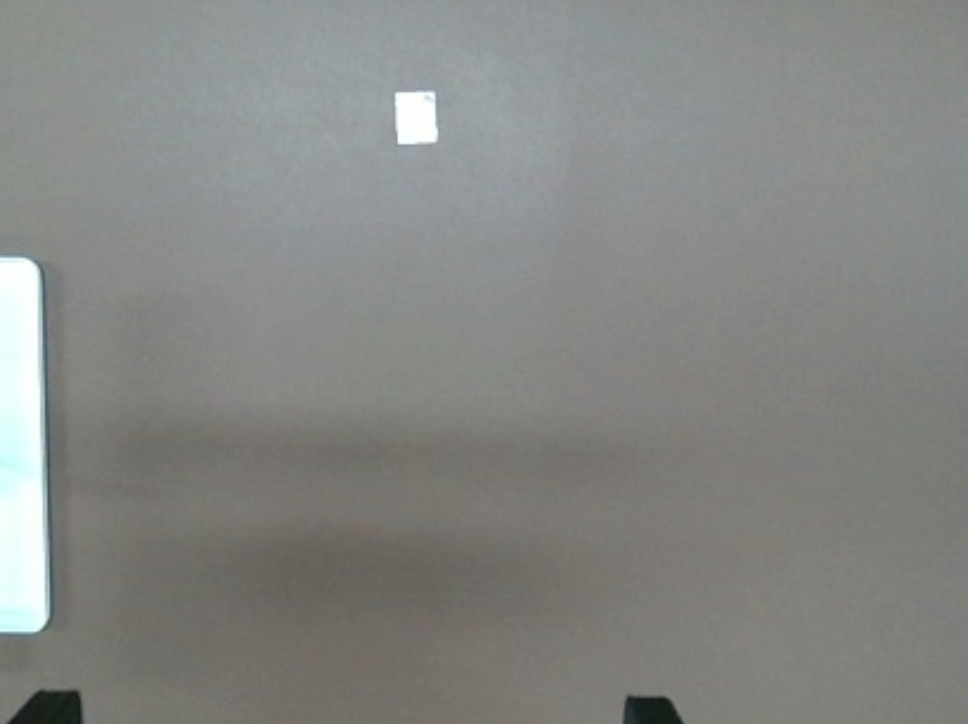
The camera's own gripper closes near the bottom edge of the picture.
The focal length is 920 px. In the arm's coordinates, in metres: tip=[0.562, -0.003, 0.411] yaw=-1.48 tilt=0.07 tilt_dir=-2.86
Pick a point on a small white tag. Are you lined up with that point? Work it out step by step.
Small white tag: at (417, 114)
Going straight down, the gripper lands at: (388, 360)
Error right in the image ≈ 0.022 m
Error up in the image ≈ 0.150 m
Image right, in the arm's axes = (cos(yaw), sin(yaw)) = (cos(-1.48), sin(-1.48)) = (0.091, -0.996)
Image up, in the arm's axes = (-sin(yaw), cos(yaw)) = (0.996, 0.091)
Move = error right * image right + error up * image up = 0.022 * (0.091, -0.996) + 0.150 * (0.996, 0.091) = (0.151, -0.008) m
Goal = tip + move = (0.562, -0.003) + (0.151, -0.008) = (0.713, -0.011) m
Length of the move = sqrt(0.151^2 + (-0.008)^2) = 0.151 m
Lined up (within 0.02 m)? 0.151 >= 0.02, so no
